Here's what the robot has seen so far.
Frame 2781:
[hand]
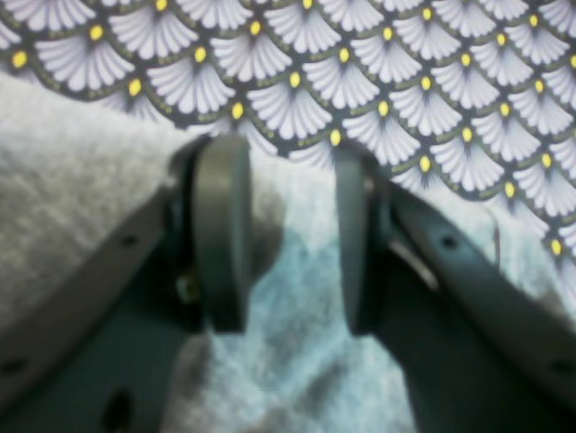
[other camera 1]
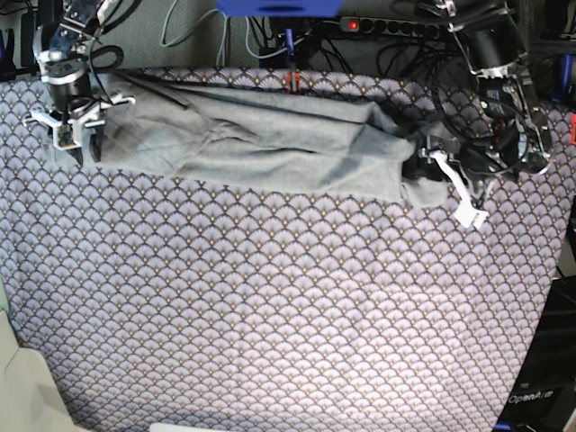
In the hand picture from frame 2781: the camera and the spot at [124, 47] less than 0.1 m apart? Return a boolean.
false
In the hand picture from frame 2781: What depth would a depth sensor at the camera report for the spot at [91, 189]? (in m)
0.130 m
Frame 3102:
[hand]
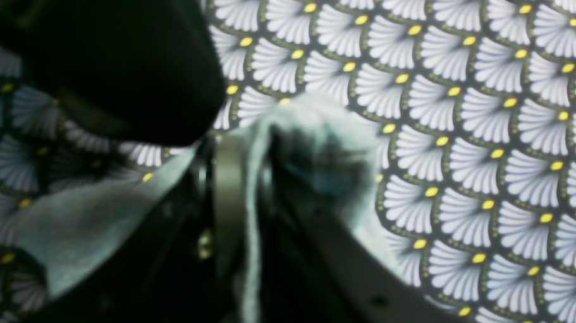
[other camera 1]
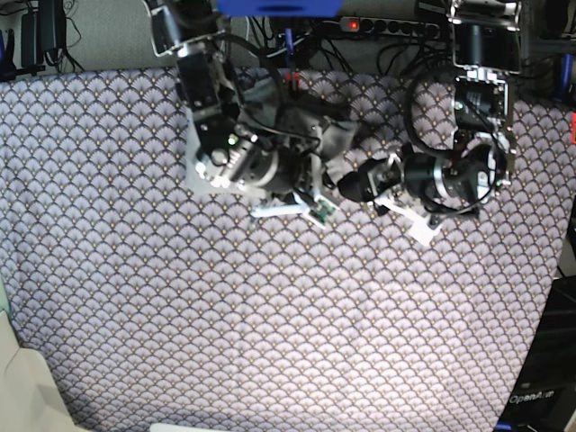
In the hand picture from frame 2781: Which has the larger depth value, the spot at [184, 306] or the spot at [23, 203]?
the spot at [23, 203]
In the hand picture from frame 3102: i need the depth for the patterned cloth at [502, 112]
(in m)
0.192 m
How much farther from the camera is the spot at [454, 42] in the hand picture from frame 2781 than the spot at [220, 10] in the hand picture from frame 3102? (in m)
0.028 m
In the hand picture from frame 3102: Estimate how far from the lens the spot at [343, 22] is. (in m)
0.189 m
